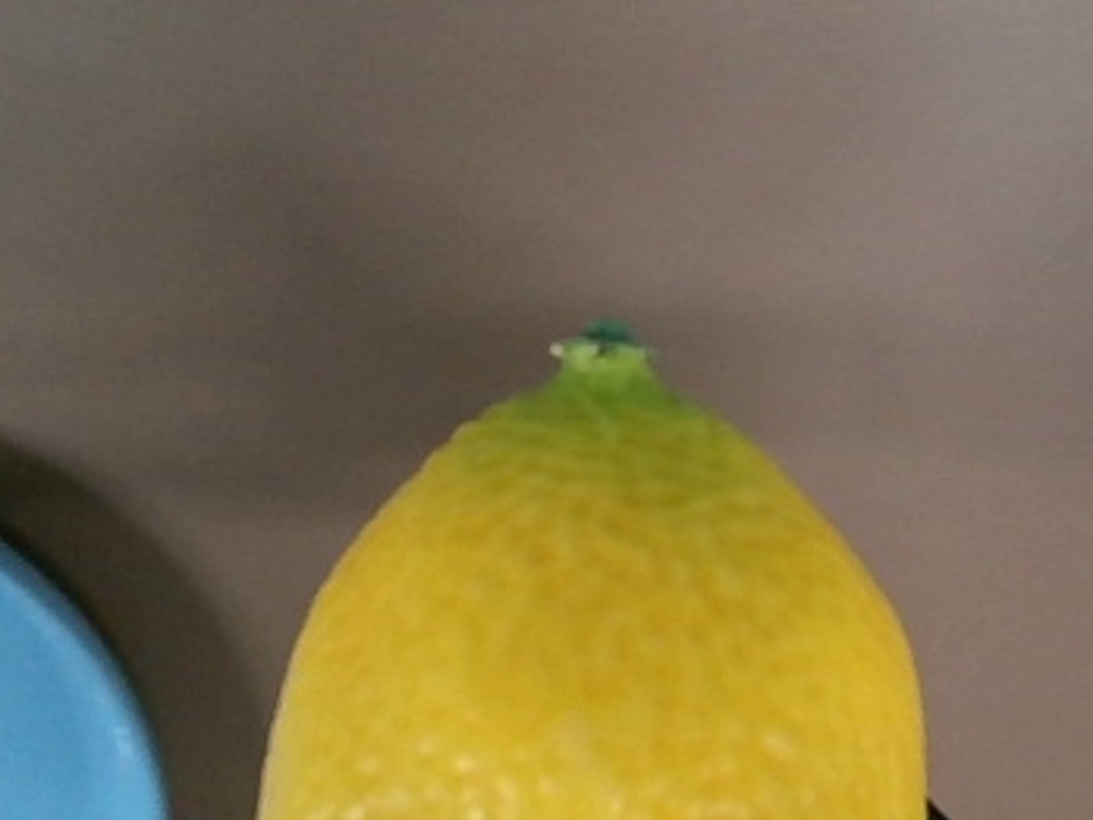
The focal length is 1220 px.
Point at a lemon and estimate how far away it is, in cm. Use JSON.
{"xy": [592, 790], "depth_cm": 8.6}
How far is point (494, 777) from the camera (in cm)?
8.7
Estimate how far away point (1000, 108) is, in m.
0.26
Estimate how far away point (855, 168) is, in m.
0.27
